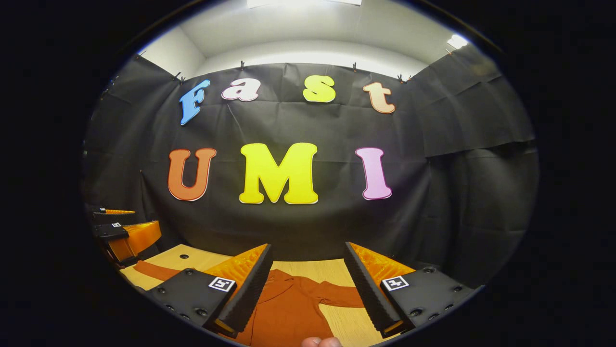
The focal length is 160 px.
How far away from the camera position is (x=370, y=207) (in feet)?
2.364

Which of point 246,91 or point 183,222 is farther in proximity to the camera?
point 246,91

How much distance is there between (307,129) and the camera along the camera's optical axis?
758 millimetres

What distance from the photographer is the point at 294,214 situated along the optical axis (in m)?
0.668

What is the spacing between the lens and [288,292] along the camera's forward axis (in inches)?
15.48

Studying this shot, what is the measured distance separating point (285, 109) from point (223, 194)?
0.591 m

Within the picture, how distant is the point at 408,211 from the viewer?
2.469 ft

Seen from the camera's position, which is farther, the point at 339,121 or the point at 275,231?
the point at 339,121

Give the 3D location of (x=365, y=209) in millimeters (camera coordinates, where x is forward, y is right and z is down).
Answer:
(714, 279, 179)

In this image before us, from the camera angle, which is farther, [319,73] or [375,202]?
[319,73]

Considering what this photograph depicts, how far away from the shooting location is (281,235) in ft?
2.178

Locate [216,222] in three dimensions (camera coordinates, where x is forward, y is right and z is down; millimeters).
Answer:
(632, -450, 250)

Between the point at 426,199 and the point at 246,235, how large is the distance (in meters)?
1.056

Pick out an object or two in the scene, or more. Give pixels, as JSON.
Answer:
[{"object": "shirt", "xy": [288, 308]}]

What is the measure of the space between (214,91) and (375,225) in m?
1.265

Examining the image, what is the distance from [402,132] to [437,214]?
0.623m

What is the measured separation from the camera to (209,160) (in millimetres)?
655

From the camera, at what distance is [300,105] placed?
0.785 m
